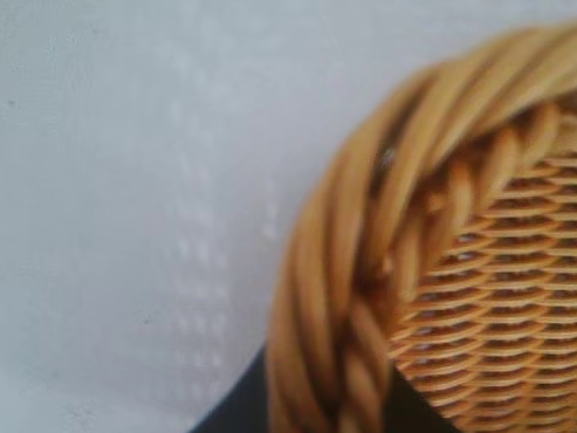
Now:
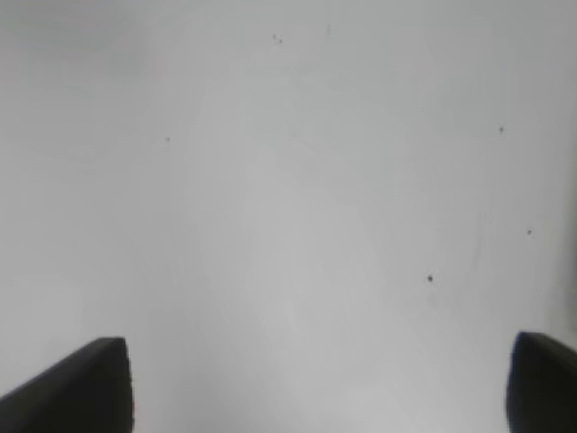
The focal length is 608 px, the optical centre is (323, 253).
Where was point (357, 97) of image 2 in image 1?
out of view
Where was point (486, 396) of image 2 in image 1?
out of view
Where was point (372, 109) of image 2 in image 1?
out of view
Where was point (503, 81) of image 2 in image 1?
out of view
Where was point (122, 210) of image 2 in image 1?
out of view
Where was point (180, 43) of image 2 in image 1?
out of view
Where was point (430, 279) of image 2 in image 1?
out of view
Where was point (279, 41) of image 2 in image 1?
out of view
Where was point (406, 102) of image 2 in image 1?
out of view
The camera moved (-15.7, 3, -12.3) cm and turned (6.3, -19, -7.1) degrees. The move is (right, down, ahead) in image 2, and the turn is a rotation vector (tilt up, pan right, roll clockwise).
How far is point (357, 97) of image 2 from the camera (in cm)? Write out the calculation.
Same point in image 1: out of view, so can't triangulate
Depth by eye: about 28.5 cm
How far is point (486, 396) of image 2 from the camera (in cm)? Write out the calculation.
Same point in image 1: out of view, so can't triangulate
Depth by eye: about 32.3 cm
